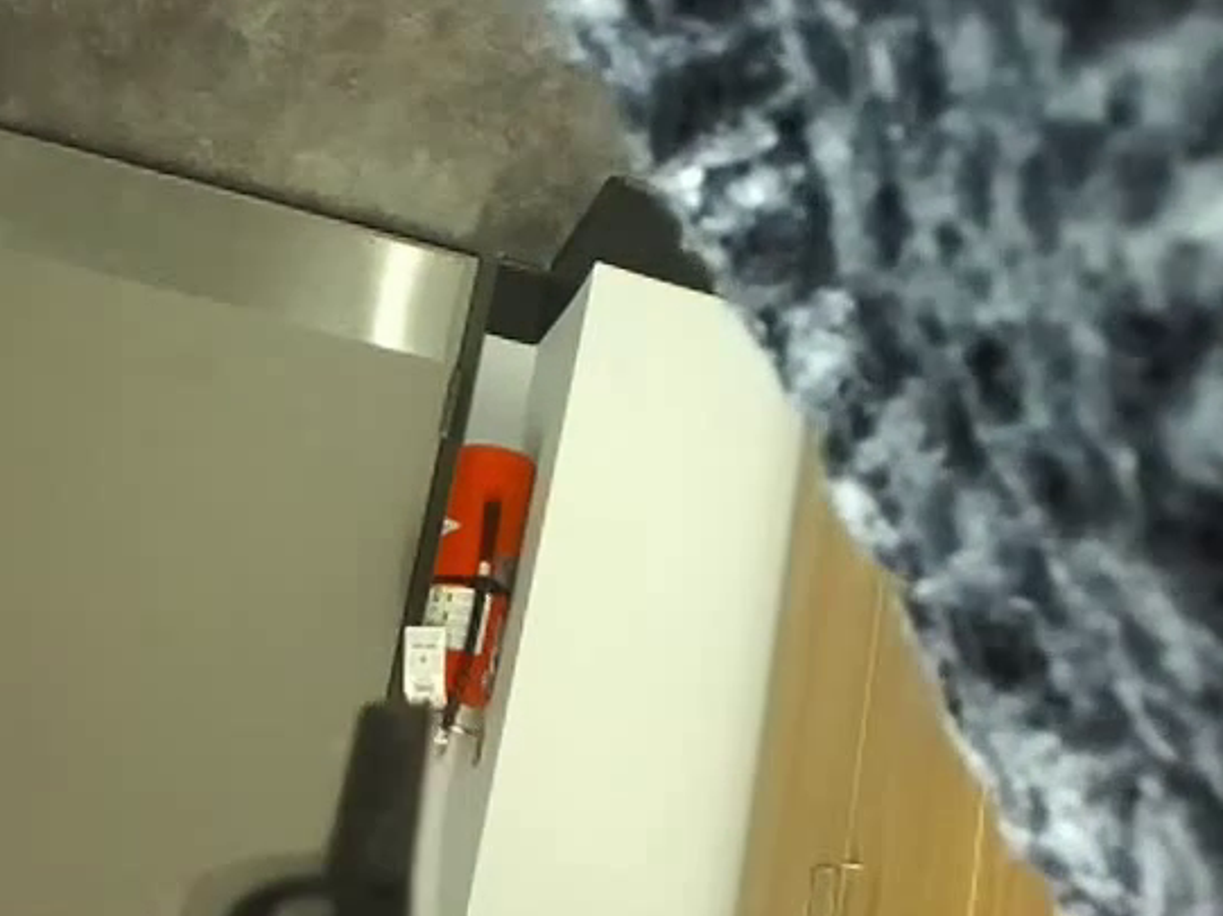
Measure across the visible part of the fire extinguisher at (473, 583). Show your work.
Actual span ≈ 44.2 cm
Endpoints: (444, 731), (500, 449)
Span in pixels = sqrt((500 - 444)^2 + (731 - 449)^2) = 288 px
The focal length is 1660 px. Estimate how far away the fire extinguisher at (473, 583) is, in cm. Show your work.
Distance = focal length * actual span / span in pixels = 1660 * 44.2 / 288 = 254.8 cm
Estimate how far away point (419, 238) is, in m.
2.796
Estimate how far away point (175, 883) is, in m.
2.389
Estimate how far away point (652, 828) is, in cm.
227.5
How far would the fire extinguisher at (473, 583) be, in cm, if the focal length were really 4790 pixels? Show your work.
Distance = focal length * actual span / span in pixels = 4790 * 44.2 / 288 = 735.1 cm
